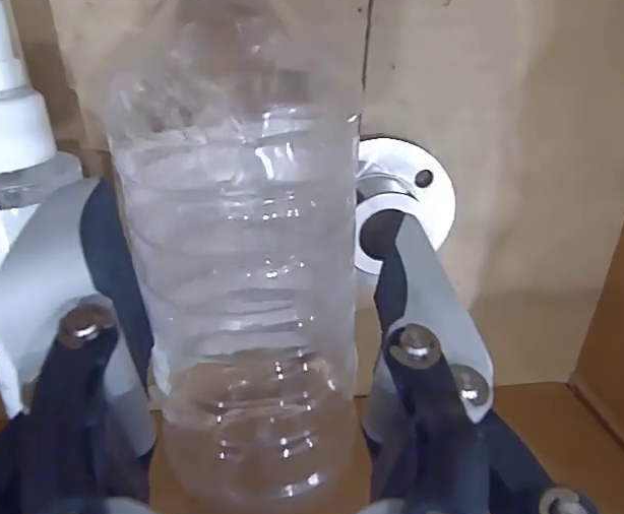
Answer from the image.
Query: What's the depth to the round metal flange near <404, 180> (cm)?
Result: Roughly 16.4 cm.
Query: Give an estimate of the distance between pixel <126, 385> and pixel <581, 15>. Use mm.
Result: Around 180 mm.
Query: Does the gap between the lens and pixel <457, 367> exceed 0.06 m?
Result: Yes.
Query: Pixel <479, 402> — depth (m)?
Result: Approximately 0.092 m.
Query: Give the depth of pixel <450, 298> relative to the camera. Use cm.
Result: Estimated at 11.3 cm.
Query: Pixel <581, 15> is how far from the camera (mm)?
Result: Somewhere near 164 mm.
